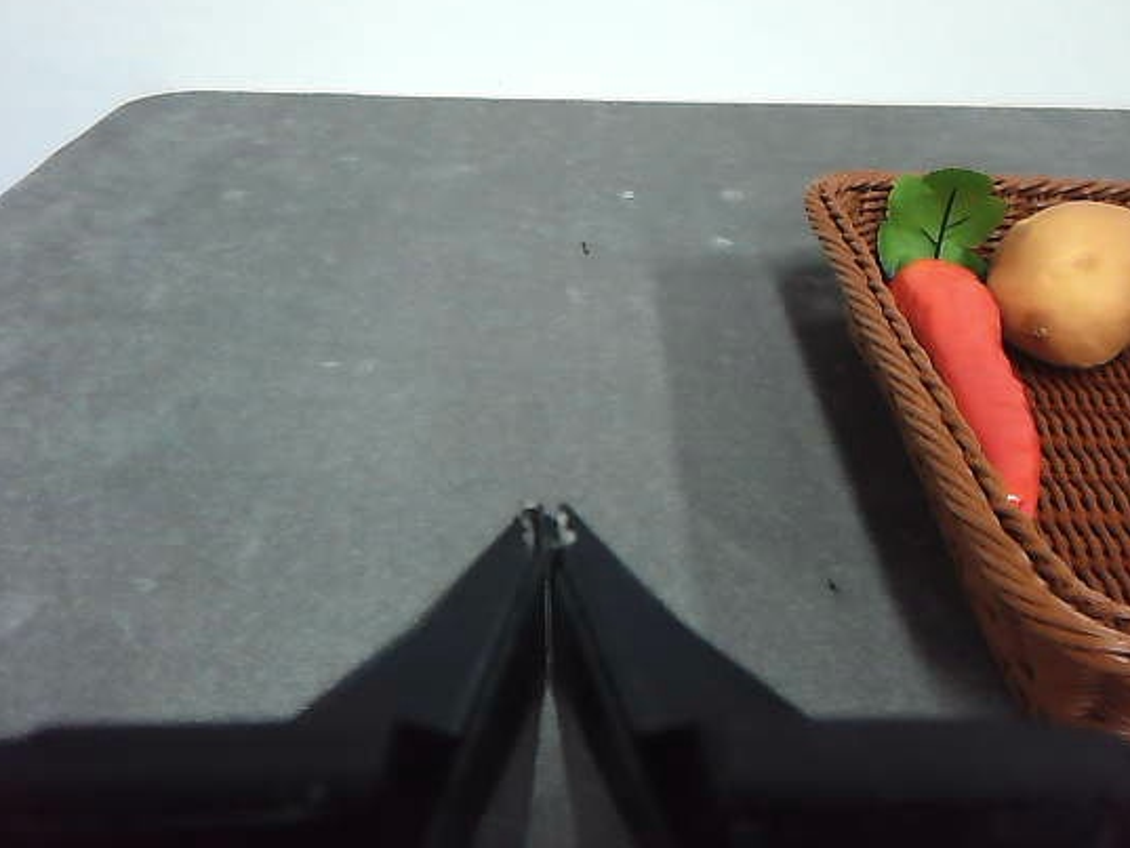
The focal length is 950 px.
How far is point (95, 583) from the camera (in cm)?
29.2
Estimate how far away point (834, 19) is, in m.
0.71
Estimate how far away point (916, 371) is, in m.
0.29
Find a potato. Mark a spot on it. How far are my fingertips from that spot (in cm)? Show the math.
Where the fingertips would meet: pixel (555, 573), depth ~ 12.3 cm
Potato: pixel (1078, 280), depth ~ 36.0 cm
Forward = object depth - fingertip depth = 36.0 - 12.3 = 23.7 cm
Right of the fingertips ~ 19.8 cm
Down from the fingertips ~ -5.3 cm
Total distance = sqrt(forward**2 + right**2 + down**2) = sqrt(23.7**2 + 19.8**2 + (-5.3)**2) = 31.3 cm
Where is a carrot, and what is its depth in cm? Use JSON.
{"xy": [975, 375], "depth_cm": 33.4}
